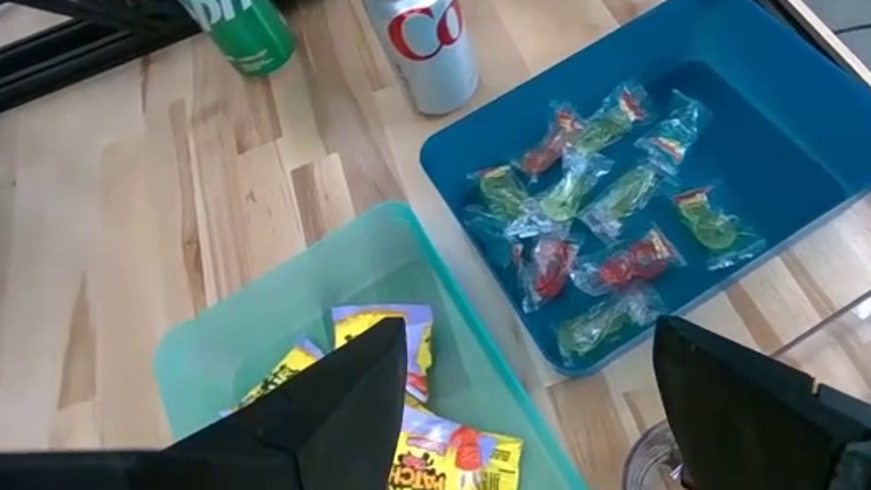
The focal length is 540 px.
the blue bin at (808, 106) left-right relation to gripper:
right
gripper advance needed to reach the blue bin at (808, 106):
280 millimeters
